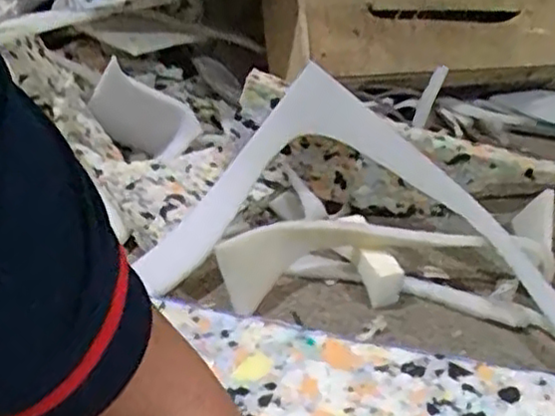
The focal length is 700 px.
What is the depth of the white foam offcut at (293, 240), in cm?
72.3
